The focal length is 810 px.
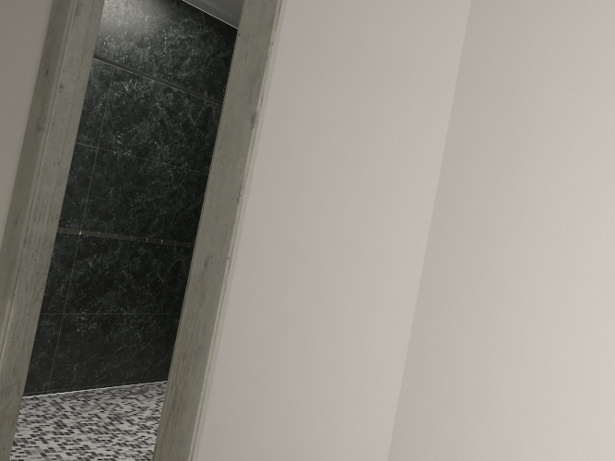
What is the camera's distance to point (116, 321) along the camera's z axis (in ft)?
19.8

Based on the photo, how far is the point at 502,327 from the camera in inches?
95.9

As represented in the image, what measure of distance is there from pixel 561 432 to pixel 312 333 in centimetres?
96

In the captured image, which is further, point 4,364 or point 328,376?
point 4,364

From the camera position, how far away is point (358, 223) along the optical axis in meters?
2.81

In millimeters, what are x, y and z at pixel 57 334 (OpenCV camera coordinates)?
(-1571, 664, 5634)

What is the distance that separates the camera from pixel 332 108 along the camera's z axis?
2911mm

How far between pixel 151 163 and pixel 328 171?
338 cm

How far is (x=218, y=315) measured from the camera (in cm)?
308

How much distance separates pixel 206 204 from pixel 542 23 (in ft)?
4.73

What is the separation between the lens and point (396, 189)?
9.00 feet

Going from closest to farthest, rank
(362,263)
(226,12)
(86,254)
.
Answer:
(362,263), (86,254), (226,12)

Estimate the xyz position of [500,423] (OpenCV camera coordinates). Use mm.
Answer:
(579, 590, 2403)

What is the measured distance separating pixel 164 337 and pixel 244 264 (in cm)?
359

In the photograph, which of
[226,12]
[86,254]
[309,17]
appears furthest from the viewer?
[226,12]

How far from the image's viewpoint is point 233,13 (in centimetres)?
621

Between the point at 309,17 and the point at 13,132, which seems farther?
the point at 13,132

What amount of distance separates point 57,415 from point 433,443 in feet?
10.6

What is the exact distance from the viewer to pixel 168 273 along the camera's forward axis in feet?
20.9

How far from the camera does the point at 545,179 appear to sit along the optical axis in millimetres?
2394

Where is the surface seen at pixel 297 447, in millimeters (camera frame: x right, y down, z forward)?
(-30, 747, 2853)

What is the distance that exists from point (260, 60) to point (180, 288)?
3673 mm
